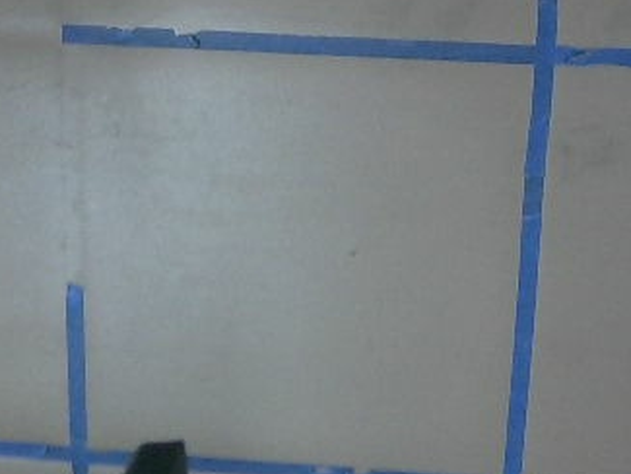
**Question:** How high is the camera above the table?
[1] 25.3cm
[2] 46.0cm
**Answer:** [2]

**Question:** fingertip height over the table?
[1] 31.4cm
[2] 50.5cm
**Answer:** [1]

